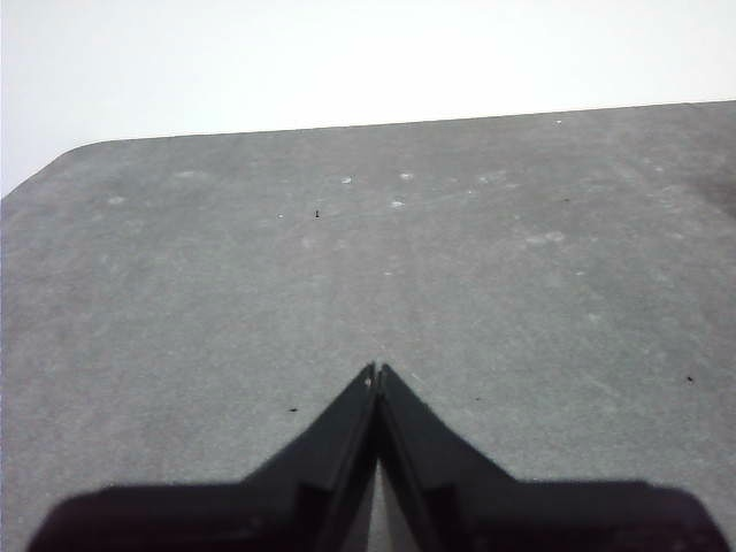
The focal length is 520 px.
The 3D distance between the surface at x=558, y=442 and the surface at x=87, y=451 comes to 22.7 cm.
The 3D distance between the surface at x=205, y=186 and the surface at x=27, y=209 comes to 16.8 cm.
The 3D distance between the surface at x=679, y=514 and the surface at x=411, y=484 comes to 3.9 cm.
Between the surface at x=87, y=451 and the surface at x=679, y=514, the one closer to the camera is the surface at x=679, y=514.
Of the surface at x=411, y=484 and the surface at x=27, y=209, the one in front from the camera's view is the surface at x=411, y=484.
